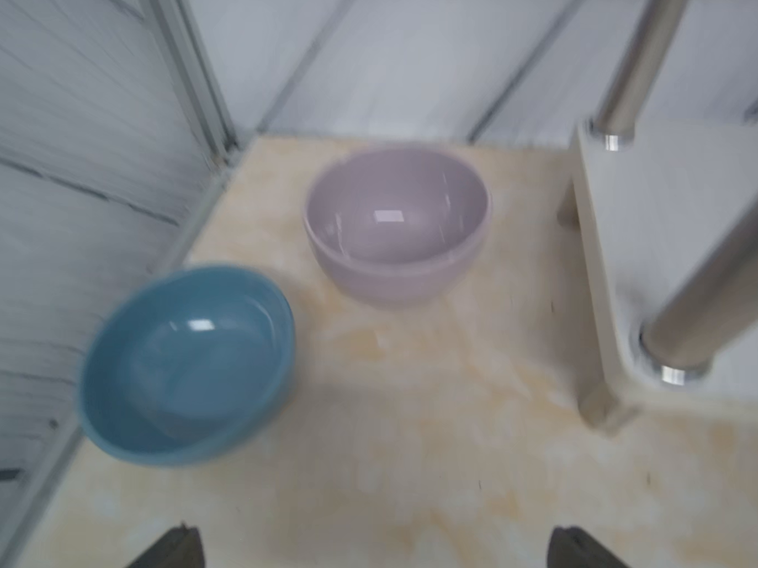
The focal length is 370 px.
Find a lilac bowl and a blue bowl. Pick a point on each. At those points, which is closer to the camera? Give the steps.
Lilac bowl: at (397, 222), depth ≈ 26.5 cm
Blue bowl: at (187, 367), depth ≈ 23.0 cm
Compare the depths: 23.0 < 26.5
Answer: blue bowl
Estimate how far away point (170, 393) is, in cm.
22.2
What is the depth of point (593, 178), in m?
0.214
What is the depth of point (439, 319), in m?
0.244
